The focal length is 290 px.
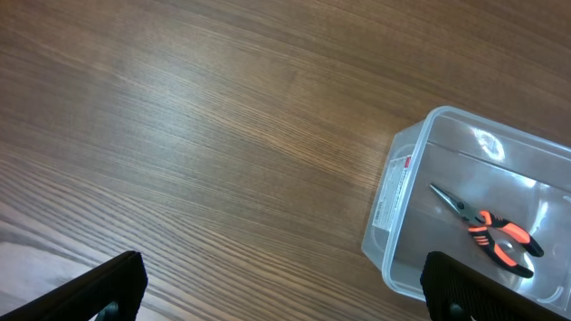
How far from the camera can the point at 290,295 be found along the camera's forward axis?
0.354 m

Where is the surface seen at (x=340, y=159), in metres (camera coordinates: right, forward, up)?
(0.070, 0.370, 0.001)

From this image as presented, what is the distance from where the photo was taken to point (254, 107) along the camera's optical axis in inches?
14.39

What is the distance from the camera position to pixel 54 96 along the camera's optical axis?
0.348 m

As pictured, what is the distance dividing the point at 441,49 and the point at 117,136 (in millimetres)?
430

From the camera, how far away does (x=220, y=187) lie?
1.168 feet

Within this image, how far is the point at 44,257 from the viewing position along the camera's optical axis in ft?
1.101

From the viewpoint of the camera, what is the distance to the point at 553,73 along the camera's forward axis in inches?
15.87

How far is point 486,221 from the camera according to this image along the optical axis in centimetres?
36.7

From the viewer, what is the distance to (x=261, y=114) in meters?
0.366

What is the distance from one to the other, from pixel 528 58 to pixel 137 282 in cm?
52.6

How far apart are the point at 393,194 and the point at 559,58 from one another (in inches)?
13.59

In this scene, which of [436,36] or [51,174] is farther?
[436,36]

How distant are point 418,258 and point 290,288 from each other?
16.6cm

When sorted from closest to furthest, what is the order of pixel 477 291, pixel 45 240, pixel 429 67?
pixel 477 291 < pixel 45 240 < pixel 429 67

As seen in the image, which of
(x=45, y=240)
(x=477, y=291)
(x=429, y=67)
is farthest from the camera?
(x=429, y=67)

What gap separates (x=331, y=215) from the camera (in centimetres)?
36.4

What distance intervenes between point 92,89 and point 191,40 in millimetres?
132

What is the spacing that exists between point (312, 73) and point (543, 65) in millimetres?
327

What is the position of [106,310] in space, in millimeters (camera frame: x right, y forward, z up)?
(-50, 81, -42)

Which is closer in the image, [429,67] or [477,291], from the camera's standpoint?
[477,291]

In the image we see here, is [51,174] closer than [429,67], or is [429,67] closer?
[51,174]

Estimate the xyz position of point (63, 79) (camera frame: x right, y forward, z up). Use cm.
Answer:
(-26.6, 35.0, 9.8)
